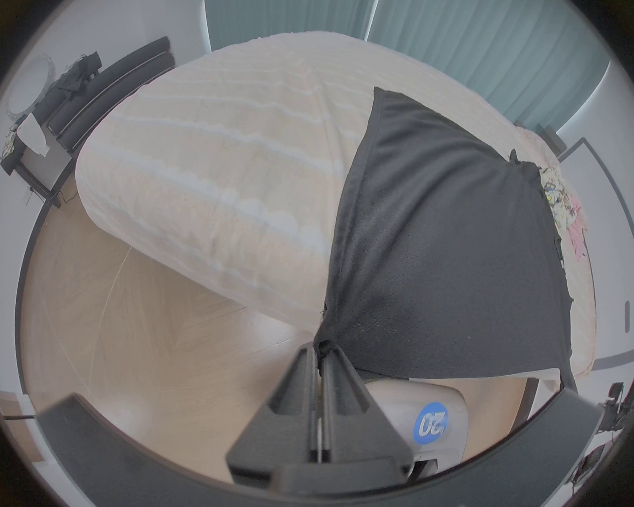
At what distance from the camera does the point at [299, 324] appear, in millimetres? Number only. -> 232
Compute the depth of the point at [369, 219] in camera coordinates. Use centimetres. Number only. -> 15.2
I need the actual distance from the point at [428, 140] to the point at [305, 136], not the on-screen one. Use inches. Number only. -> 7.3
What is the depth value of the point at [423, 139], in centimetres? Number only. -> 20.7
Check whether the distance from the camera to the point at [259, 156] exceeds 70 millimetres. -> yes
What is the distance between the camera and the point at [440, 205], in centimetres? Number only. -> 17.5
